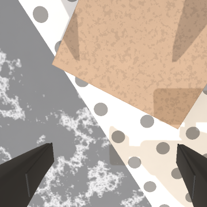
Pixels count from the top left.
Question: Is it the case that the box seen at (148, 50) is closer to the camera than pixel (162, 184)?
Answer: yes

Question: i need the depth for pixel (15, 89)
Report lengths in centimeters.
Answer: 30.5 cm.

Question: Quick check: how far is the box seen at (148, 50) from pixel (76, 83)? Report lengths in centimeters.
Answer: My estimate is 11.4 cm.

Question: Depth to pixel (12, 87), please. Report lengths in centimeters.
Answer: 30.4 cm or so.

Question: Of pixel (0, 156) and pixel (52, 48), which has the smaller depth?
Answer: Should be pixel (52, 48).

Question: How far does pixel (124, 204) lie from the point of view of this shot? Report lengths in centimeters.
Answer: I'd say 32.9 cm.

Question: So how far away from us is pixel (76, 83) in this picture? Report lengths in centimeters.
Answer: 28.9 cm or so.

Question: Distance of pixel (124, 204) relative to pixel (0, 156)? Report lengths in centimeters.
Answer: Roughly 21.5 cm in a straight line.

